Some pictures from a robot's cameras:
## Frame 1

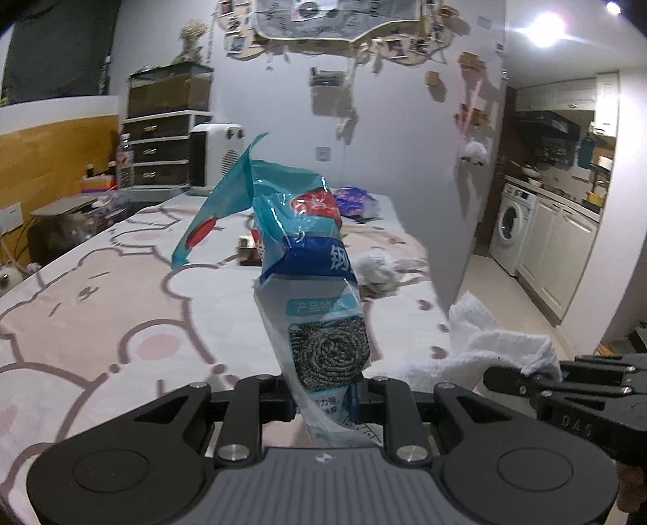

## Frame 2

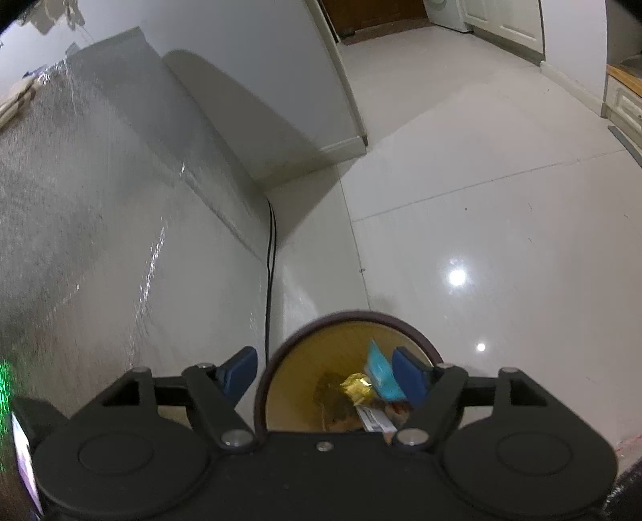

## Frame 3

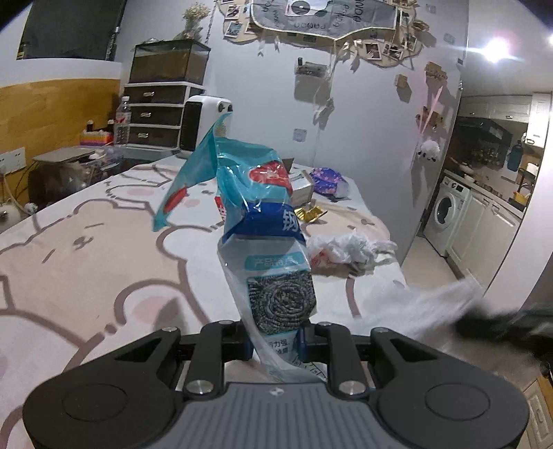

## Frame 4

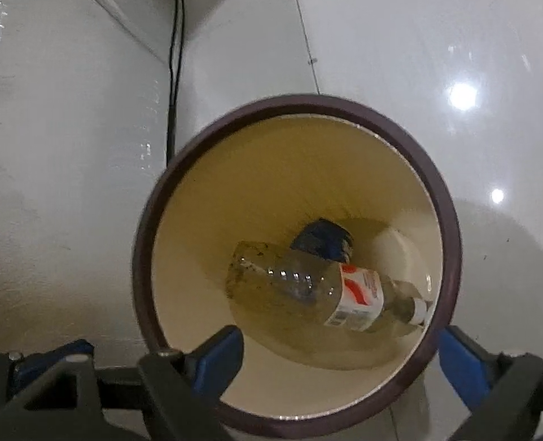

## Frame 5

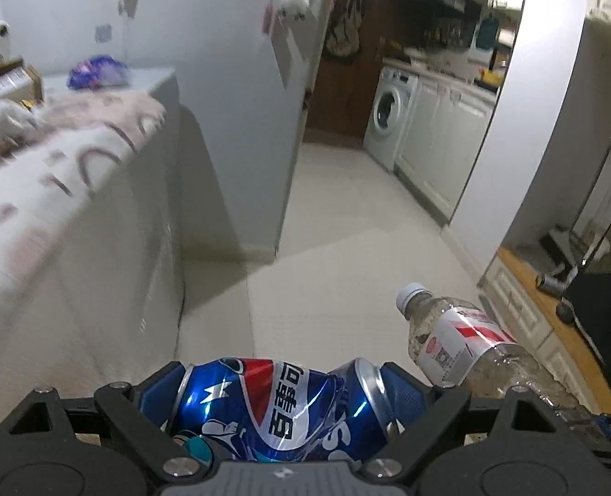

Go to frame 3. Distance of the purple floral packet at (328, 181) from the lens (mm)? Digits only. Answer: 707
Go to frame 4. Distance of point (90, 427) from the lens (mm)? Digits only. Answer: 61
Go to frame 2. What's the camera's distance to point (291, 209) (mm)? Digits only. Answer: 930
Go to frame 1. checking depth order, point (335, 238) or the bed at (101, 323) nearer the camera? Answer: point (335, 238)
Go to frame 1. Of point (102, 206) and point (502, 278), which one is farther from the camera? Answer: point (502, 278)
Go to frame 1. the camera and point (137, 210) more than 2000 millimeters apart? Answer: No
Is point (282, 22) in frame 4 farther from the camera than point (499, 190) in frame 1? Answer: No
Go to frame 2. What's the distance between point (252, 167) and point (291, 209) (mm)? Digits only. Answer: 220
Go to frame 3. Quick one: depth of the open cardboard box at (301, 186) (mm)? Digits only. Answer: 538
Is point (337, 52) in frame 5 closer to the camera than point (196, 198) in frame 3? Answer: No
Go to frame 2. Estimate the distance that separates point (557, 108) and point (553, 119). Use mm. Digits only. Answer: 117
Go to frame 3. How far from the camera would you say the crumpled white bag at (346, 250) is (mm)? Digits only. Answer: 371
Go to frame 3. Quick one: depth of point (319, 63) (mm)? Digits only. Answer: 827
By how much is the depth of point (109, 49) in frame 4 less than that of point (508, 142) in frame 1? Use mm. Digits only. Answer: 2007
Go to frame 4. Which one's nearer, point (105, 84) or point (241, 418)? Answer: point (241, 418)
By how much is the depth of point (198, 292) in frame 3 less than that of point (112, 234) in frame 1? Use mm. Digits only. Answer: 258
